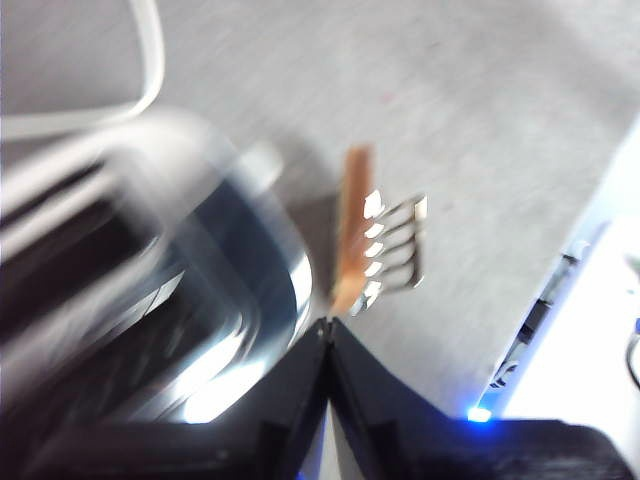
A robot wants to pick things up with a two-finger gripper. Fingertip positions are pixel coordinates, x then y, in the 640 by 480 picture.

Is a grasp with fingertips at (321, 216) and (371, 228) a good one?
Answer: Yes

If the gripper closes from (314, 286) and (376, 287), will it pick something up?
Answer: No

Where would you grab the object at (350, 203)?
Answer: [[321, 231], [369, 231]]

